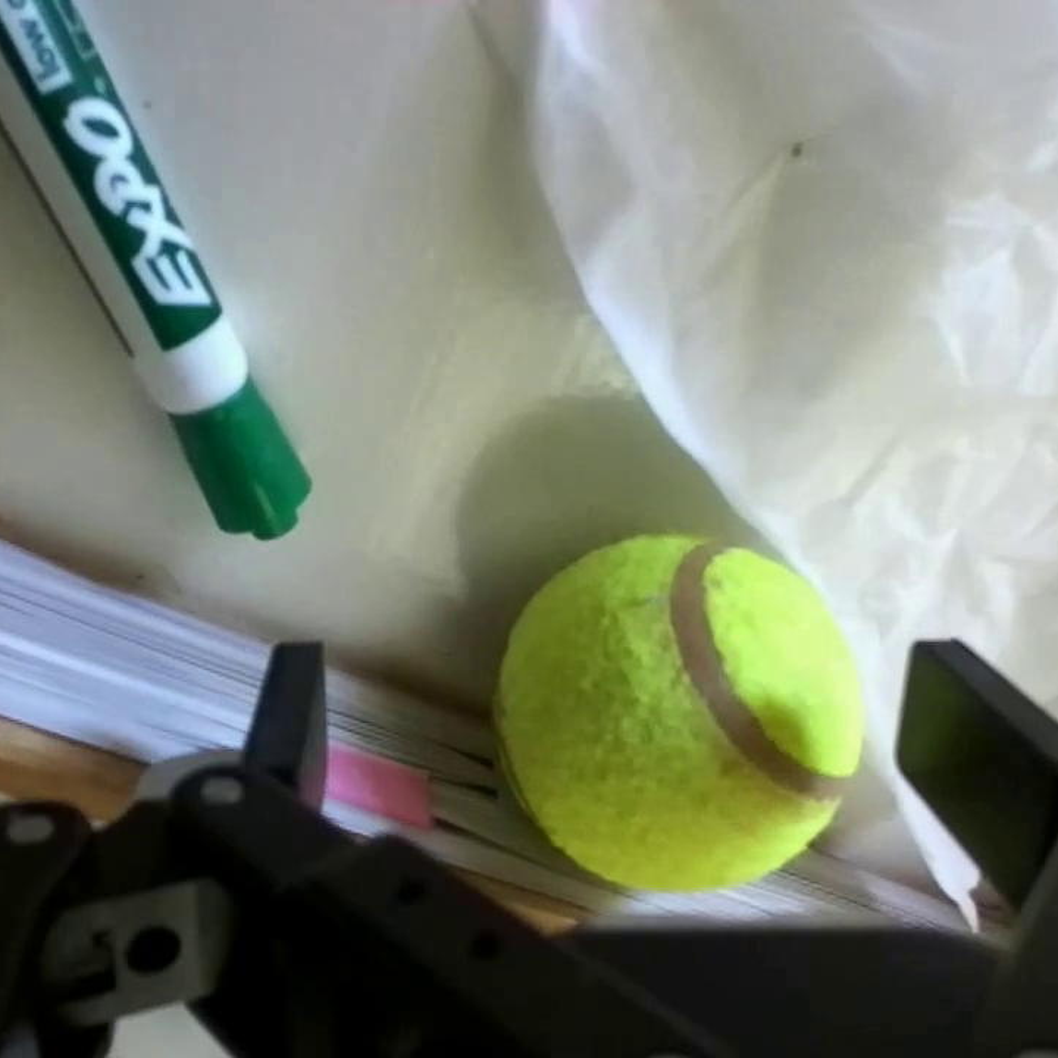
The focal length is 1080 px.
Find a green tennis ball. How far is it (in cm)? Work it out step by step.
Location: (667, 711)
Edges: (494, 712), (863, 712)
Apparent span = 863 - 494 = 369 px
True span ≈ 6.2 cm
Distance from the camera = focal length × true span / apparent span = 1080 × 6.2 / 369 = 18.1 cm
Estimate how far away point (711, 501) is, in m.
0.210
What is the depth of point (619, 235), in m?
0.169
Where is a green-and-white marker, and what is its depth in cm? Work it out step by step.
Location: (130, 221)
Edges: (88, 278), (184, 225)
Apparent span = √((184 - 88)² + (278 - 225)²) = 110 px
True span ≈ 1.6 cm
Distance from the camera = focal length × true span / apparent span = 1080 × 1.6 / 110 = 15.7 cm
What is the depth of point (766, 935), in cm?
9.5
